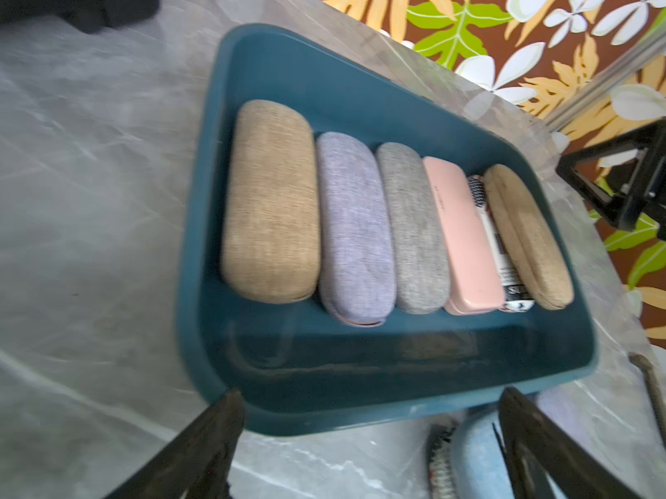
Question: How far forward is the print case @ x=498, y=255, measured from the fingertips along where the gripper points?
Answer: Around 20.5 centimetres forward.

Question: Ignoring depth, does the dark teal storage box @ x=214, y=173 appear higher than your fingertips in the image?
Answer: Yes.

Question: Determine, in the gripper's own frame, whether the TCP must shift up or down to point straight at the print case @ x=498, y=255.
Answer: The gripper should go down.

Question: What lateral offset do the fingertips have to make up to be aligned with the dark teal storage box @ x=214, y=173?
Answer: 7.9 centimetres left, roughly.

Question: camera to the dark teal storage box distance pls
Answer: 14.2 centimetres, roughly.

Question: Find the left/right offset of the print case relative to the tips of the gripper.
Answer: Probably 14.0 centimetres right.

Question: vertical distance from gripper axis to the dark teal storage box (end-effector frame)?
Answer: 5.5 centimetres up.

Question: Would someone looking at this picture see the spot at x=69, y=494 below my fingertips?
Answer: Yes.

